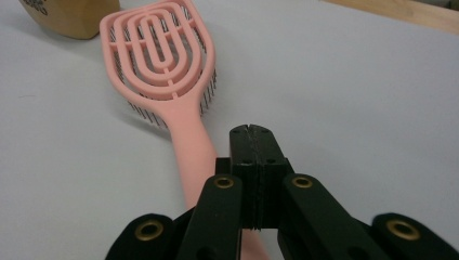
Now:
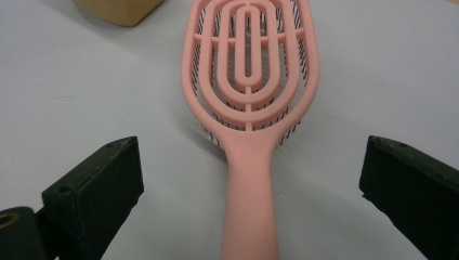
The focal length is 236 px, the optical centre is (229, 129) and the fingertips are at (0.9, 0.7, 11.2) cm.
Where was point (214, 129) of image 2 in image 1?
[147, 105]
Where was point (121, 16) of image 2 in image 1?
[78, 31]
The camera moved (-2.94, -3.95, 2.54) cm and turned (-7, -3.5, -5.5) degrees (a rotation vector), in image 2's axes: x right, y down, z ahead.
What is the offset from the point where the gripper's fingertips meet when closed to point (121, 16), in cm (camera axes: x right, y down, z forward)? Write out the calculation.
In image 1: (78, 31)
Lens distortion: small
With the camera's turn undone = (78, 31) rotated by (7, 3.5, 5.5) degrees = (100, -15)
Parallax in y = -15 - 16 = -31 px
Pixels from centre = -15 - 129 = -144 px
Depth = (focal length * move down - pixels from centre * move ahead) / parallax = (236 * (-3.95) - (-144) * 2.54) / (-31) = (-932.2 - (-365.76)) / (-31) = -566.44 / (-31) = 18.3 cm
Right of the camera = (x - centre x) * depth / focal length = (121 - 229) * 18.3 / 236 = -8.4 cm
Down from the camera = (y - centre y) * depth / focal length = (16 - 129) * 18.3 / 236 = -8.8 cm
From the fingertips = (right, down, depth) - fingertips = (-8.4, -8.8, 18.3) - (0.9, 0.7, 11.2) = (-9.3, -9.5, 7.1) cm
Is that point where the fingertips would close? no
